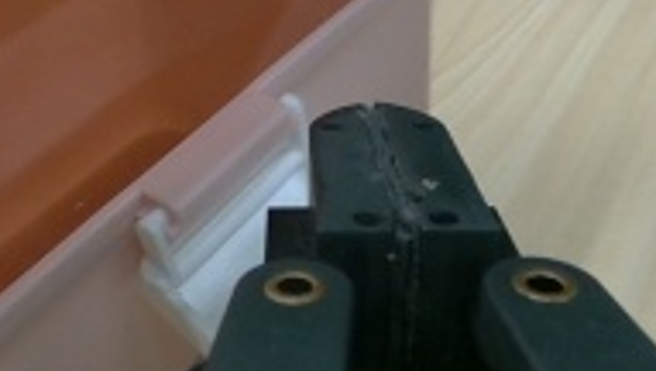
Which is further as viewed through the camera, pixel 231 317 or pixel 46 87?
pixel 46 87

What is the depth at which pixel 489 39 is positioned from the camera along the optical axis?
0.38 m

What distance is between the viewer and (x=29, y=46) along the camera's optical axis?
0.907ft

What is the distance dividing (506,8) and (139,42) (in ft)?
0.66

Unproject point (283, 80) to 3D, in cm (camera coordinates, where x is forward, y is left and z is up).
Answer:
(15.0, 0.9, 2.1)

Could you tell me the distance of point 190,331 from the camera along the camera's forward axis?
135mm

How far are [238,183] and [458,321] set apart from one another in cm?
6.8

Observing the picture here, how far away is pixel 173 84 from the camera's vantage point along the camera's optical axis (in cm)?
33.1

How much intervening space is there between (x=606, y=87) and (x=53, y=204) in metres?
0.25

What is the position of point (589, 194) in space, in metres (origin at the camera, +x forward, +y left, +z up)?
(0.298, -0.103, -0.003)

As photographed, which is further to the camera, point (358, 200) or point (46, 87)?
point (46, 87)

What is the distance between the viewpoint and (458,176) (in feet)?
0.29

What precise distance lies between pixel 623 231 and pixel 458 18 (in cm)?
16.3

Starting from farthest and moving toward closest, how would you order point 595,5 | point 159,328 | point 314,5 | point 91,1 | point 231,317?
1. point 595,5
2. point 91,1
3. point 314,5
4. point 159,328
5. point 231,317

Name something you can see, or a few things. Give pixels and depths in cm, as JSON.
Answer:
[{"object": "pale pink plastic box", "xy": [101, 269], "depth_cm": 12.6}]

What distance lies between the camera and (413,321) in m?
0.08

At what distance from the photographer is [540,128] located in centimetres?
32.9

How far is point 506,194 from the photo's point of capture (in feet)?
0.99
